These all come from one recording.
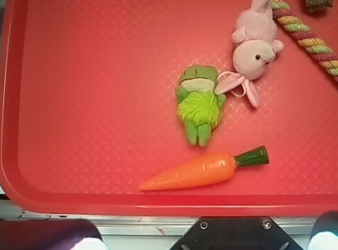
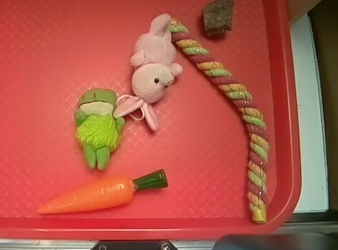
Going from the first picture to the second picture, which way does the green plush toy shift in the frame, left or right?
Left

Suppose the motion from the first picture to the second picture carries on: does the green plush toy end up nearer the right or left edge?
Left

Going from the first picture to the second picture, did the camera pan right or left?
Right

